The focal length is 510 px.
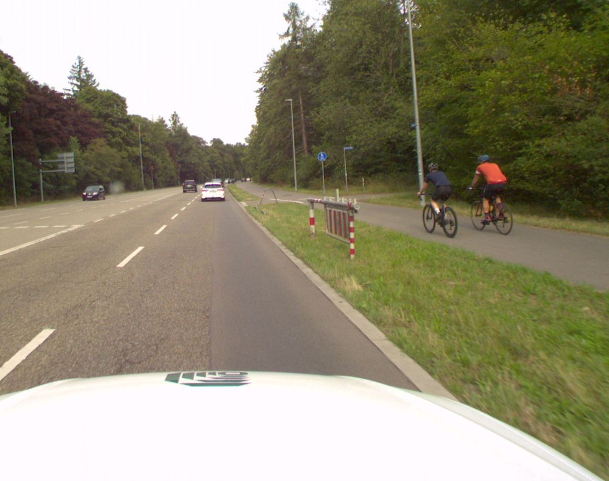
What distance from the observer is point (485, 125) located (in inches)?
621

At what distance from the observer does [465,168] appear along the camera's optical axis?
20487 mm

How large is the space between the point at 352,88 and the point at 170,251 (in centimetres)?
3130

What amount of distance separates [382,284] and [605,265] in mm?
3234

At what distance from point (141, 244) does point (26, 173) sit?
44.9 metres

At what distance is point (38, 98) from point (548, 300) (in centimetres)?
5898

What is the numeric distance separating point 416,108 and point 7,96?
120ft

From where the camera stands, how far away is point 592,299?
6690 millimetres

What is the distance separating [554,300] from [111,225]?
15.4m

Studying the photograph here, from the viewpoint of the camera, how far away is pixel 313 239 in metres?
12.9

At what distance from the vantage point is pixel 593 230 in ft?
37.1

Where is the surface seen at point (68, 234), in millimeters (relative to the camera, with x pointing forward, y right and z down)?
(15080, -7567, -129)

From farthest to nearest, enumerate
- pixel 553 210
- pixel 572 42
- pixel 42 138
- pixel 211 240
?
1. pixel 42 138
2. pixel 553 210
3. pixel 572 42
4. pixel 211 240

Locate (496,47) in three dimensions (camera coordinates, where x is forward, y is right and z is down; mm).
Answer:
(15662, 5383, -5619)

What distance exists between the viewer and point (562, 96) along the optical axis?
13.3m

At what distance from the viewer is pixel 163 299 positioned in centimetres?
688

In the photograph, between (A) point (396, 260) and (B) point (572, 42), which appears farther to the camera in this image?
(B) point (572, 42)

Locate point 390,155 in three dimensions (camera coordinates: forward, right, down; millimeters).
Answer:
(39966, 6021, -6481)

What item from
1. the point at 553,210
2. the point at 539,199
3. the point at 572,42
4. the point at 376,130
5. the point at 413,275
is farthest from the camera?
the point at 376,130

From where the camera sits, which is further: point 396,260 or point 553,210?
point 553,210

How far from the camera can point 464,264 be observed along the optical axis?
889 centimetres

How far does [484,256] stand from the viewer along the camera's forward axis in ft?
30.3

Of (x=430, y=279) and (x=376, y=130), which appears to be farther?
(x=376, y=130)
